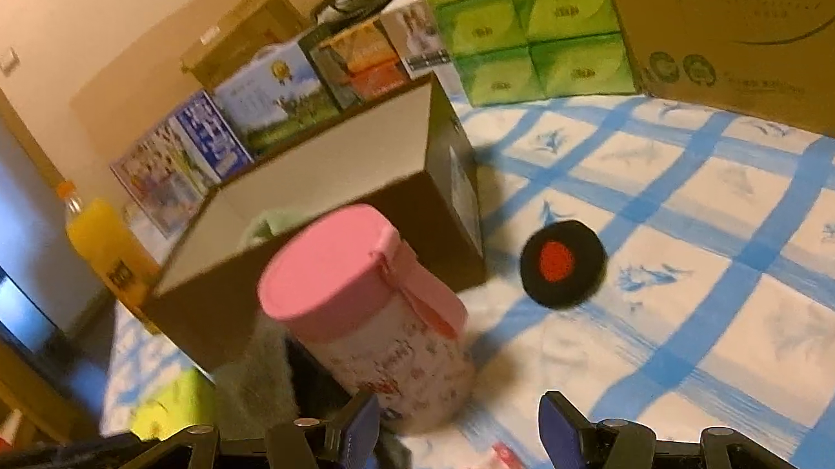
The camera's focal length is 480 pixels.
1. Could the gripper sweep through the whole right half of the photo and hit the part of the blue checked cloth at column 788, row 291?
yes
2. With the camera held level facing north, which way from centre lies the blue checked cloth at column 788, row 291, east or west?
east
